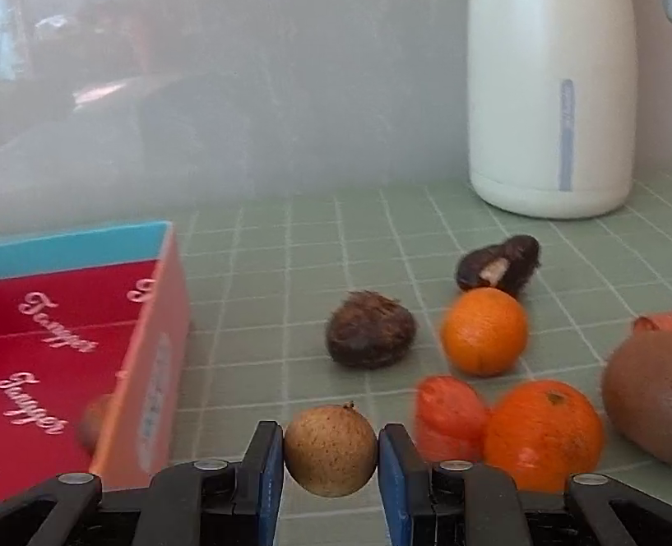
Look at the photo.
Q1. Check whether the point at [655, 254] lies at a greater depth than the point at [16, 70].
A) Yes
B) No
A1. B) No

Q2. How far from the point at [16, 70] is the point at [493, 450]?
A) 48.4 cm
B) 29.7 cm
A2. A) 48.4 cm

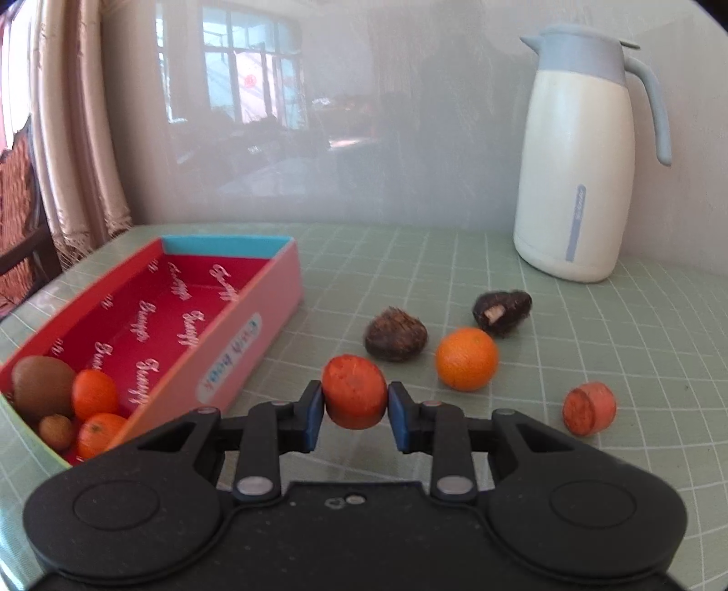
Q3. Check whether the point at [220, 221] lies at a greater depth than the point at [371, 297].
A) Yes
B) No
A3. A) Yes

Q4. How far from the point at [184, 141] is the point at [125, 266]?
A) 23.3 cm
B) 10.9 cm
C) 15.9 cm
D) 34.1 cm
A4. D) 34.1 cm

